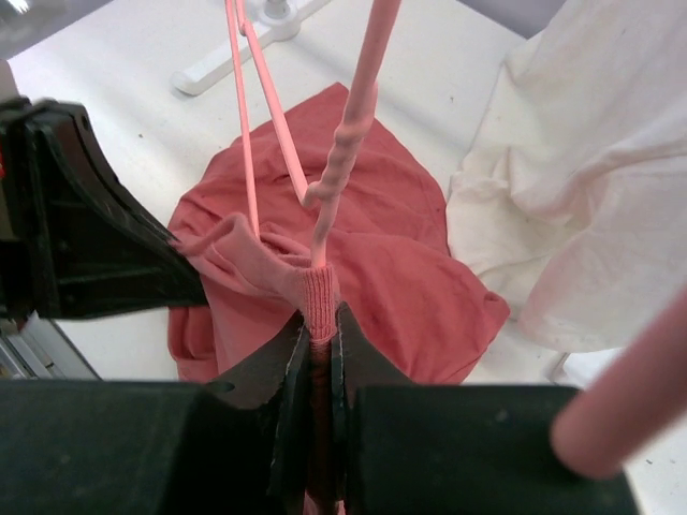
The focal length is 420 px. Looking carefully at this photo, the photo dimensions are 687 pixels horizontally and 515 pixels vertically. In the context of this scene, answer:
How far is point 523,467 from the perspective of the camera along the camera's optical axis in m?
0.031

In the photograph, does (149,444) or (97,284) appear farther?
(97,284)

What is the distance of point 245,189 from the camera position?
0.474 meters

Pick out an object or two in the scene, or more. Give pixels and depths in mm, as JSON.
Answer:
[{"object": "cream cloth", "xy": [580, 182], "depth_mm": 257}, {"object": "ribbed collar", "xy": [321, 295], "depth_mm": 108}]

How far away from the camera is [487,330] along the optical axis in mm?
379

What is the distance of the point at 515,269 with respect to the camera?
1.469 feet

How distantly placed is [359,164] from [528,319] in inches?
10.60

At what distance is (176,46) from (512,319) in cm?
58.1

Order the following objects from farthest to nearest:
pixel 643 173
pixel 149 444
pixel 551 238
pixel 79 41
pixel 79 41 > pixel 551 238 > pixel 643 173 > pixel 149 444

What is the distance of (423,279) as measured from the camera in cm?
39.4

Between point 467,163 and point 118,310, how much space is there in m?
0.414

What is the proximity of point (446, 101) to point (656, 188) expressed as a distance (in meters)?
0.404

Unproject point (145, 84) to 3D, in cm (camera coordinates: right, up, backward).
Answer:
(-27.3, 24.7, -57.2)

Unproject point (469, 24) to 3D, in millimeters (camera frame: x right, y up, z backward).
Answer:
(187, 356, -619)

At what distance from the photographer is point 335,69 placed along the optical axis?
58.2cm

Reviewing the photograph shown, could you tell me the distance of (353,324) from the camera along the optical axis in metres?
0.120

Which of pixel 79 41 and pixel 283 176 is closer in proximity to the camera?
pixel 283 176

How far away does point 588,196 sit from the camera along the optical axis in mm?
251
